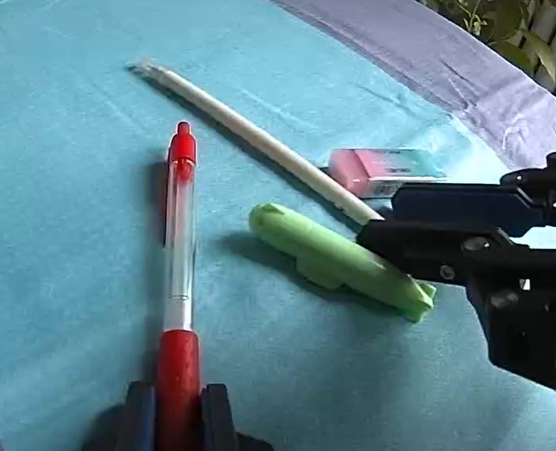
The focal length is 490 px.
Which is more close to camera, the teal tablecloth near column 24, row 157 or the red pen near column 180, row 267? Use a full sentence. In the comparison between the teal tablecloth near column 24, row 157 and the red pen near column 180, row 267, the closer to the camera is the red pen.
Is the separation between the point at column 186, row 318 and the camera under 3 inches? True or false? False
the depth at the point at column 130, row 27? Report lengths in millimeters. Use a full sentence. The point at column 130, row 27 lies at roughly 250 millimeters from the camera.
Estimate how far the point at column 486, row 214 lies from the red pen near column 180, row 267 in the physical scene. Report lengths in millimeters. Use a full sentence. The distance of the red pen near column 180, row 267 from the point at column 486, row 214 is about 107 millimeters.
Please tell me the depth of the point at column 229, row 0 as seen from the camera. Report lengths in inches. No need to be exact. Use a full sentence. From the viewpoint of this photo, the point at column 229, row 0 is 12 inches away.
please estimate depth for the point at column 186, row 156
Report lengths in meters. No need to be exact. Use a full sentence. In this image, the depth of the point at column 186, row 156 is roughly 0.18 meters.
